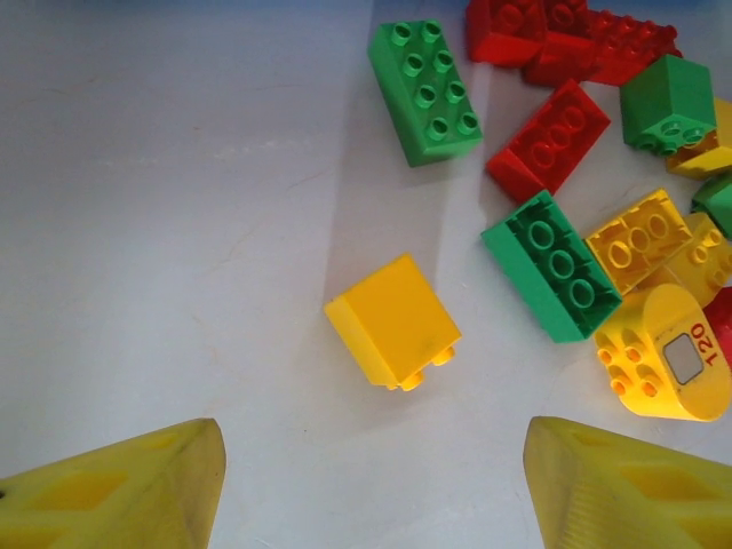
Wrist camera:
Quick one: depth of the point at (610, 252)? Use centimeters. 21.1 cm
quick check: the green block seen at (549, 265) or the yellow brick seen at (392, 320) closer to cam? the yellow brick
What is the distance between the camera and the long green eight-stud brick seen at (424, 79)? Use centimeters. 20.3 cm
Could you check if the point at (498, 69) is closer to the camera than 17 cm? no
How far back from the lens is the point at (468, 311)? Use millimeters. 206 mm
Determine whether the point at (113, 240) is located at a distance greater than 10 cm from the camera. yes
